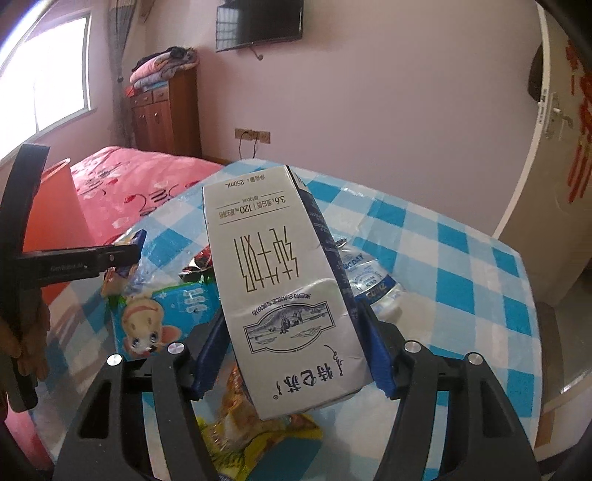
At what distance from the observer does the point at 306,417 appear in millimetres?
121

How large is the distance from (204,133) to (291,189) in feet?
7.031

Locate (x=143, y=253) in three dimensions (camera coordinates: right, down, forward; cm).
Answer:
(-19.8, 1.1, 24.3)

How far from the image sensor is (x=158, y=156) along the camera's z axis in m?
0.785

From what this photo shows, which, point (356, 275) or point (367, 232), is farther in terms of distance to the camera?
point (367, 232)

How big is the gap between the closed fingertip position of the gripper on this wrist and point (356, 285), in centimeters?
8.5

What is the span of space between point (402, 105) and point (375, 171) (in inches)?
17.66

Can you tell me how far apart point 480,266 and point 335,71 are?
129.2 cm

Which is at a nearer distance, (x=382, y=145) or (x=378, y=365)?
(x=378, y=365)

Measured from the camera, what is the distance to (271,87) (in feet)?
4.162

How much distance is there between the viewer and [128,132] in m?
1.871

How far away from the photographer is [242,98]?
1.421 m

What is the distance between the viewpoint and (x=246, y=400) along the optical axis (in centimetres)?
10.6

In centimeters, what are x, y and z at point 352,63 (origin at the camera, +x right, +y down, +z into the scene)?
(30.1, -101.0, 94.8)

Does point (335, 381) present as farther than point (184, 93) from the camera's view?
No

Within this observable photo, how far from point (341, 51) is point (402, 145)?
65.7cm

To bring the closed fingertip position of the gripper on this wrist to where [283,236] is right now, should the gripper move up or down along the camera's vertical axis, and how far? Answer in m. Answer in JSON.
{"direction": "up", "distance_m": 0.040}

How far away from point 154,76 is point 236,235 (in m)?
2.056

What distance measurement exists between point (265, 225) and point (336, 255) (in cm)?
3.6

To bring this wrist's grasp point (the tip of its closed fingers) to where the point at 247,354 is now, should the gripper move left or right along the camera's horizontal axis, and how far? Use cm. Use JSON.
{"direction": "left", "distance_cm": 2.2}

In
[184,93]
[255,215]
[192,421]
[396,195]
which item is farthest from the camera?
[184,93]

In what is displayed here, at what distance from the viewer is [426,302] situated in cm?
20.8

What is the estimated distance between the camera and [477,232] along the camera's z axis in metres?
0.310

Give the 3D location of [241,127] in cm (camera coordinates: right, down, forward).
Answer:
(-44.5, -92.2, 158.3)

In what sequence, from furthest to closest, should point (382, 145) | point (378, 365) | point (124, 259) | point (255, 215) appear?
1. point (382, 145)
2. point (124, 259)
3. point (255, 215)
4. point (378, 365)

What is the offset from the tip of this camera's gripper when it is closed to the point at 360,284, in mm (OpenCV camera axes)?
(55, -1, 68)

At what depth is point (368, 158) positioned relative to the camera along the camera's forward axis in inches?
49.79
